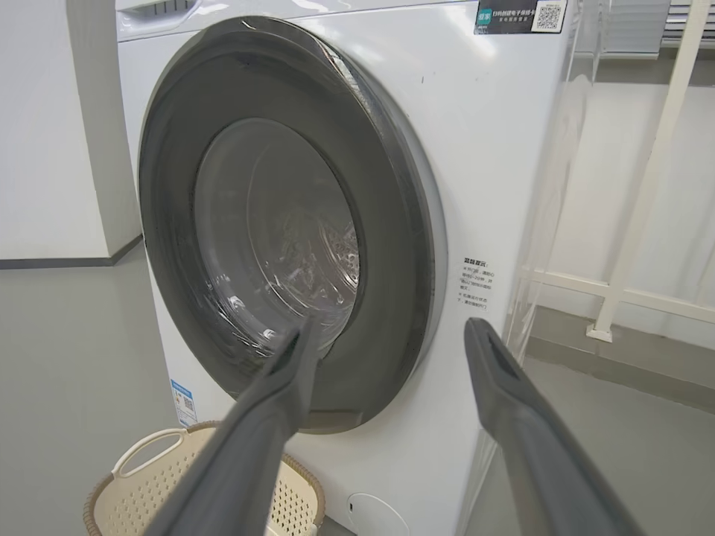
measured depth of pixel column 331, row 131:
335 millimeters.
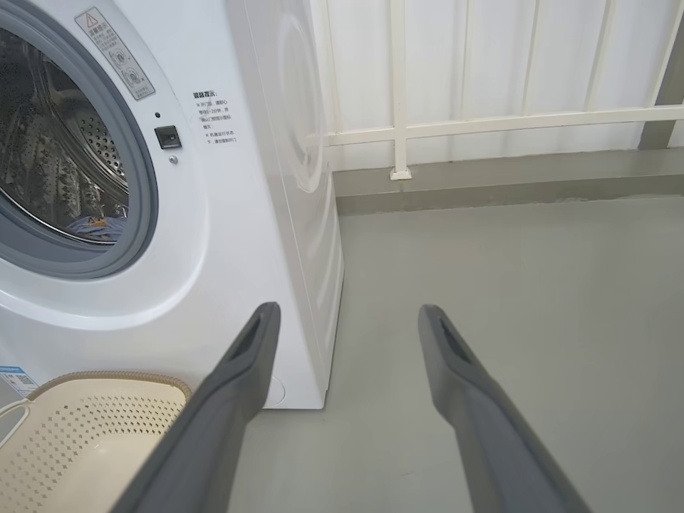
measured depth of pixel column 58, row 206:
553 millimeters.
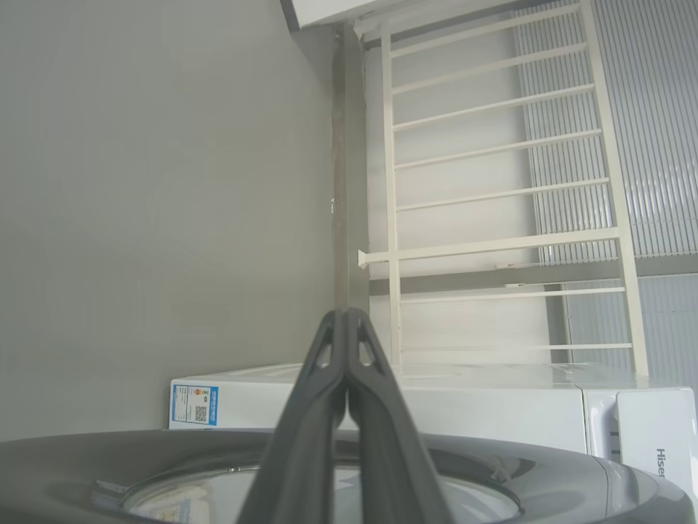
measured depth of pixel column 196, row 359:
683 millimeters.
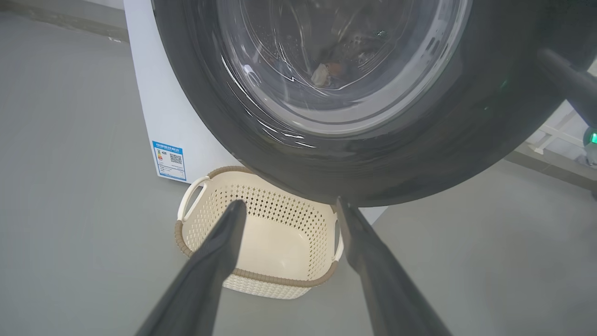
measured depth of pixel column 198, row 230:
437 millimeters.
